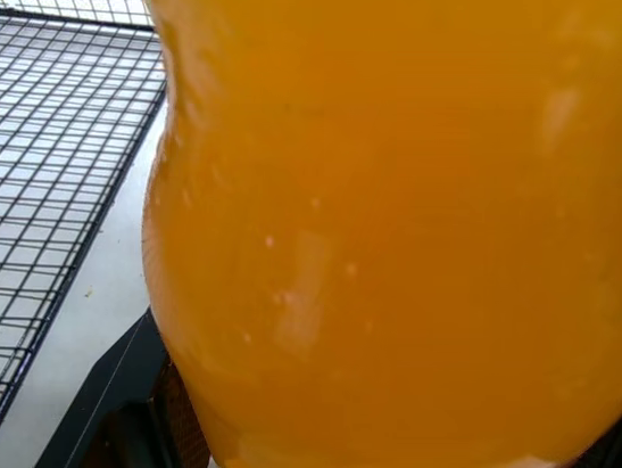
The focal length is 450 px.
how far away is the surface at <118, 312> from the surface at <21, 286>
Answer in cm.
4.3 cm
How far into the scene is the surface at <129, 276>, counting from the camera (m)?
0.185 m
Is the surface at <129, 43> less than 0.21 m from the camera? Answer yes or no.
no
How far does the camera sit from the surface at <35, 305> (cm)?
17.3 cm
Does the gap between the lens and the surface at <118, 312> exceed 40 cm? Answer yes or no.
no
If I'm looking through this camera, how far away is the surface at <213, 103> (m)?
0.049 m
